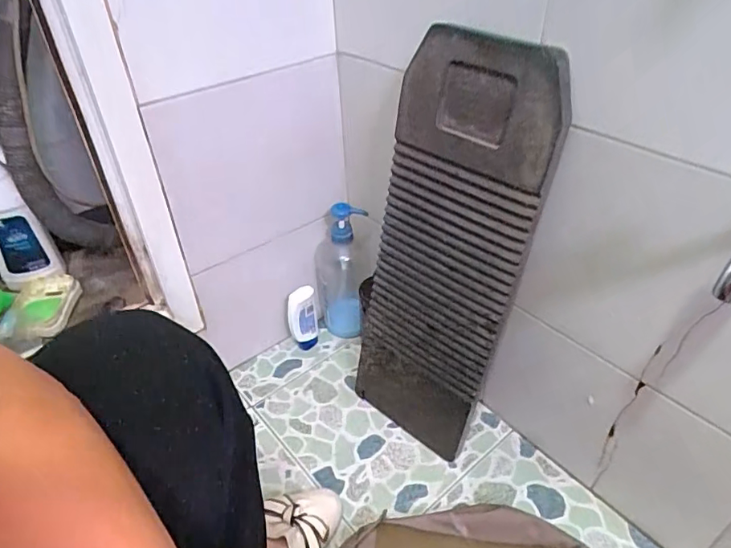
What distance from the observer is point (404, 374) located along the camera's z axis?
758mm

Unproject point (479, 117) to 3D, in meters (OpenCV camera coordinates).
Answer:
(0.121, -0.166, 0.554)

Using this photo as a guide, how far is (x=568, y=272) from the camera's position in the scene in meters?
0.622

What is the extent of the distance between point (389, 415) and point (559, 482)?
0.845 feet

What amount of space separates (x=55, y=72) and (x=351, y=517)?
66.0 cm

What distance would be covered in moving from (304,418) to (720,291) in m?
0.619

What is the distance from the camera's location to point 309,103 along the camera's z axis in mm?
838

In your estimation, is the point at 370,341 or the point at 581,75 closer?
the point at 581,75

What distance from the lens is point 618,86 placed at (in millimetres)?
560

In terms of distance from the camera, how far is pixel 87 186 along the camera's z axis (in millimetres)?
720

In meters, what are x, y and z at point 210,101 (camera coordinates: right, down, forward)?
(-0.213, -0.236, 0.715)

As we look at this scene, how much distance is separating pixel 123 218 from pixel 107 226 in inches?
3.30

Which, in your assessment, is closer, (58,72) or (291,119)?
(58,72)

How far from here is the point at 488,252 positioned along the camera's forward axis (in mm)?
594

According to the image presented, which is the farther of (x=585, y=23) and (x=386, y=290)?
(x=386, y=290)

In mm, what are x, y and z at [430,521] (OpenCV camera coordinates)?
(83, 315, 664)

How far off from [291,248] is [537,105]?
44.7 cm

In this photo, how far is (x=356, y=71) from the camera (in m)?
0.742

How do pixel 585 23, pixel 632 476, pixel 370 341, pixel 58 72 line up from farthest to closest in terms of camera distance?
pixel 370 341
pixel 632 476
pixel 58 72
pixel 585 23

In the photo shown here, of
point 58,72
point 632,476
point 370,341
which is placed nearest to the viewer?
point 58,72

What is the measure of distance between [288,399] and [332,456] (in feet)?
0.427

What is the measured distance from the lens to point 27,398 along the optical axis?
0.254m

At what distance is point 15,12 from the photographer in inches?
23.42
